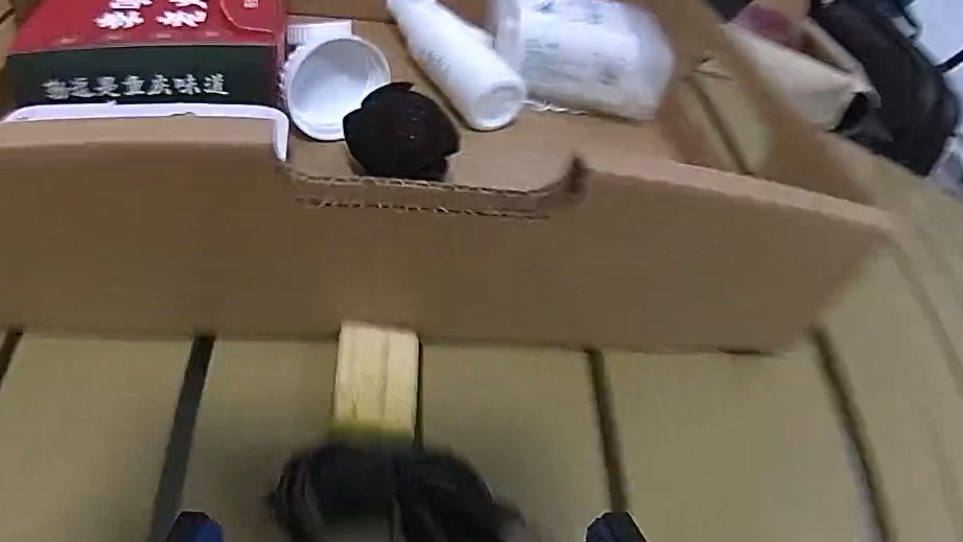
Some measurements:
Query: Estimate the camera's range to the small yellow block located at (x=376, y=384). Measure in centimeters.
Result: about 16.4 centimeters
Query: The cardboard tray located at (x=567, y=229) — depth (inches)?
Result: about 6.0 inches
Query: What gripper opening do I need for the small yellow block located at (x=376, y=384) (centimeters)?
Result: about 2.1 centimeters
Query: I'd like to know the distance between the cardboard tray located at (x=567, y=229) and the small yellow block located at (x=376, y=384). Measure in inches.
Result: about 2.4 inches
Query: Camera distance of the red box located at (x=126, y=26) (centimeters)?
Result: about 20.6 centimeters
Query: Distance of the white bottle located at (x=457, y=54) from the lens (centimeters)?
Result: about 24.5 centimeters
